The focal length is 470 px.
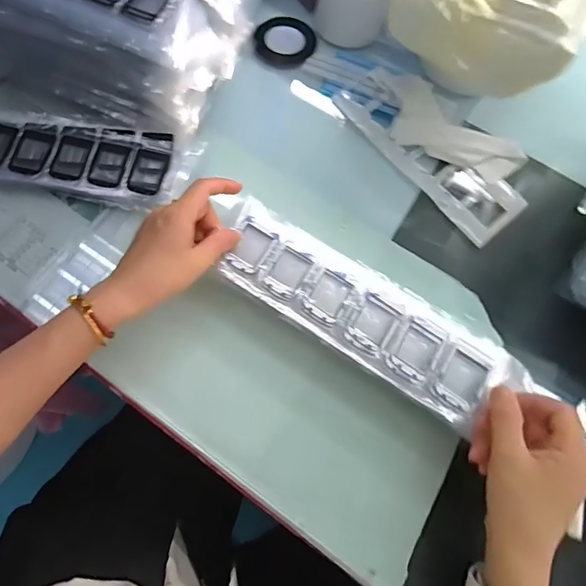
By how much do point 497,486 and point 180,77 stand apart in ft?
1.367

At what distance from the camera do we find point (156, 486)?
1.857 feet

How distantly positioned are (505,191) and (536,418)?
0.250 m

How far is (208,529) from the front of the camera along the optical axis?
0.581 meters

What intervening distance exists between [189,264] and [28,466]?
2.009 ft

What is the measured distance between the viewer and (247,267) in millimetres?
414

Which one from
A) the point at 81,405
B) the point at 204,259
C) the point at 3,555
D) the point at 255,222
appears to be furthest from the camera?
the point at 81,405

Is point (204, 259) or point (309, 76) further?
point (309, 76)

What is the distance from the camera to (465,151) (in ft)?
1.724

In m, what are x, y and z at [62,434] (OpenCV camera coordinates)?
(-0.406, 0.240, 0.810)

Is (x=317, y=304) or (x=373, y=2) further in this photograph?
(x=373, y=2)

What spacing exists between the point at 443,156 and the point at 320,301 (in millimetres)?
241

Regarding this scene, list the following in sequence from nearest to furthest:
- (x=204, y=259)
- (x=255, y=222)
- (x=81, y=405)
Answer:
(x=204, y=259)
(x=255, y=222)
(x=81, y=405)

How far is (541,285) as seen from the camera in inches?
23.68

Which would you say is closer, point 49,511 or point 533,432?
point 533,432

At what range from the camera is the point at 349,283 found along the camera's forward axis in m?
0.428

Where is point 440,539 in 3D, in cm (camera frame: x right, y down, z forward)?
(11.8, 20.0, 45.1)

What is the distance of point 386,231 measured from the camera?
50.2cm

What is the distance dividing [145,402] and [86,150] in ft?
0.842

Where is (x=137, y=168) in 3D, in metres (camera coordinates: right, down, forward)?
(-0.161, -0.129, 0.445)

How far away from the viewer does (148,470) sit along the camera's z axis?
56.6cm

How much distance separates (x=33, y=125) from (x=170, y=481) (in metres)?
0.432

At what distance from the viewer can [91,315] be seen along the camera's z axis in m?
0.339
